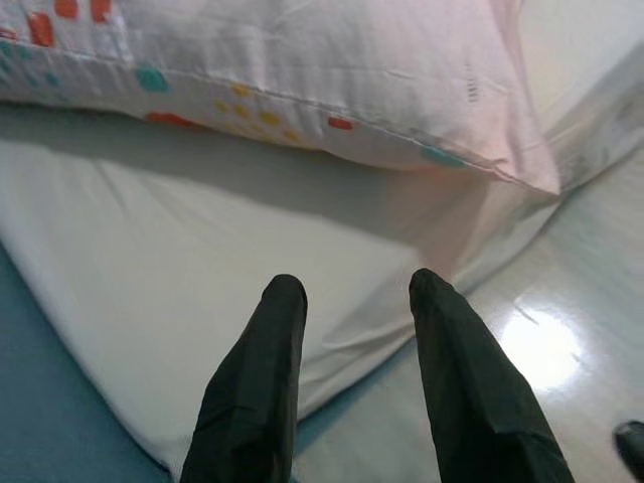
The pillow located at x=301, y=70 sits 270 millimeters from the camera.
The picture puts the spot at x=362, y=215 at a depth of 346 millimeters.
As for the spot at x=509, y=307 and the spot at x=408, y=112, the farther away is the spot at x=509, y=307.
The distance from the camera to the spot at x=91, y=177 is 425 millimeters.
